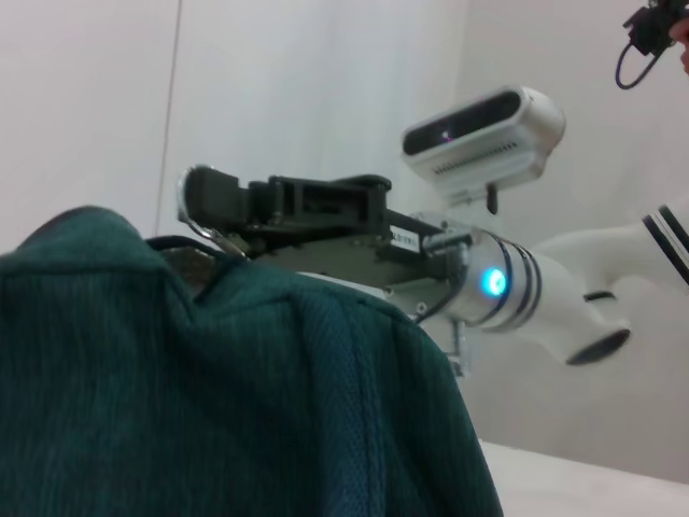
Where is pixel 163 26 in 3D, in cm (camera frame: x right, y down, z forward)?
(-15.9, -21.4, 60.2)

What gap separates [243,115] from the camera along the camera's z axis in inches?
28.89

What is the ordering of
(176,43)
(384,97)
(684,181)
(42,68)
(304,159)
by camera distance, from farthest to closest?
(684,181) → (384,97) → (304,159) → (176,43) → (42,68)

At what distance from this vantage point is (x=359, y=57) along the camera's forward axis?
977mm

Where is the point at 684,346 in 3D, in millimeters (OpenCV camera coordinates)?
(687, 169, 1316)

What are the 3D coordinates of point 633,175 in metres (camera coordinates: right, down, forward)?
(0.600, -0.175, 1.345)

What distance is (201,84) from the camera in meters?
0.66

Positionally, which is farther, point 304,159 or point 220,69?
point 304,159

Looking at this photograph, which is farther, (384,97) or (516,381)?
(516,381)

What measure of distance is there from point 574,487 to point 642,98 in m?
0.95

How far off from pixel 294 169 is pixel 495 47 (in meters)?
0.79

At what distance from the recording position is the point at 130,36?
0.57m

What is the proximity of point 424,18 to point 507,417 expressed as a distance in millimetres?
832

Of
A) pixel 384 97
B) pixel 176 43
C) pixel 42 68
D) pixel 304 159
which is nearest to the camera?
pixel 42 68

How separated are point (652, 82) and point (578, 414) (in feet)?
2.27

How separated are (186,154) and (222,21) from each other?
0.15 metres

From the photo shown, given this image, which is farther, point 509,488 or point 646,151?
point 646,151

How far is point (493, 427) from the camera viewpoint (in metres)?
1.42

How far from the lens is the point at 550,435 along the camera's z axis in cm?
138.6

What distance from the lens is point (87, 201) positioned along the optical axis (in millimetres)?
552

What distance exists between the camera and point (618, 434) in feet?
4.42

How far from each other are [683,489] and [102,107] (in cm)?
70.1

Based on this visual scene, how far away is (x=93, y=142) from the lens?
547 millimetres
